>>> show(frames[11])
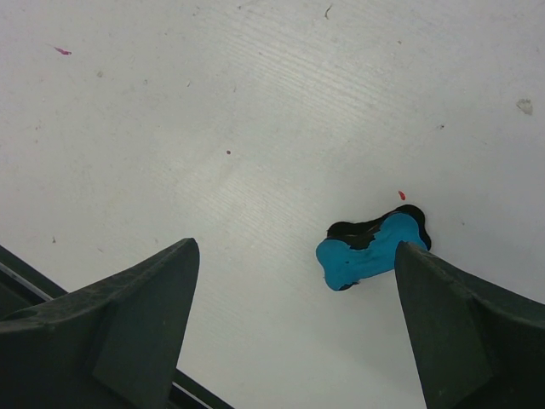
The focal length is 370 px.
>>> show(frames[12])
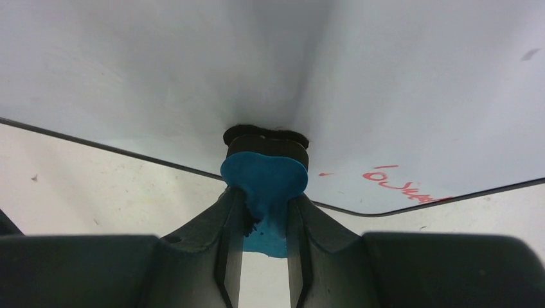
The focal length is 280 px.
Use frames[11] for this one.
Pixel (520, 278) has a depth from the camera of 238 millimetres.
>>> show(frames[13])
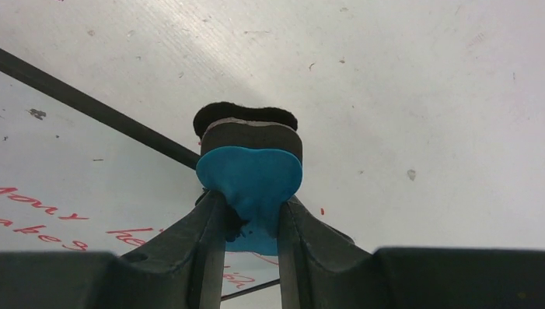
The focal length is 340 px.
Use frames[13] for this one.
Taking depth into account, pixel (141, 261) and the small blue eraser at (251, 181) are 51 millimetres apart.
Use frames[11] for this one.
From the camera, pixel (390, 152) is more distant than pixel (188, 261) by 113 millimetres.
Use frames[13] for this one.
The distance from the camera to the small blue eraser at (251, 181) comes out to 115 millimetres.
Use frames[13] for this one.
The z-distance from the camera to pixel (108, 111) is 288 millimetres.
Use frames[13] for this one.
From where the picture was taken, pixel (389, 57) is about 320 millimetres away.
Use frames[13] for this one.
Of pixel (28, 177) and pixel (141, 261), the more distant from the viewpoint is pixel (28, 177).
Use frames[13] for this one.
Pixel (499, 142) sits 351 millimetres from the camera.
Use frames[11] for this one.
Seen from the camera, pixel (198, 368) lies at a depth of 324 millimetres.
